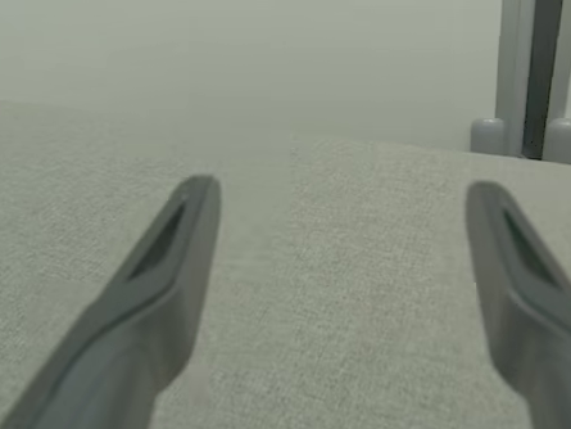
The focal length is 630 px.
the point at x=406, y=105 z-depth:
734 millimeters
the point at x=412, y=248 camera range:
315 millimeters
the point at x=39, y=287 depth (from camera):
320 millimeters
shallower of the point at x=365, y=409 and the point at x=339, y=126:
the point at x=365, y=409
the point at x=87, y=284 depth:
317 millimeters
estimated depth of the point at x=466, y=351:
252 millimeters
spatial distance the point at x=339, y=126 to the point at x=365, y=409:
577 millimeters
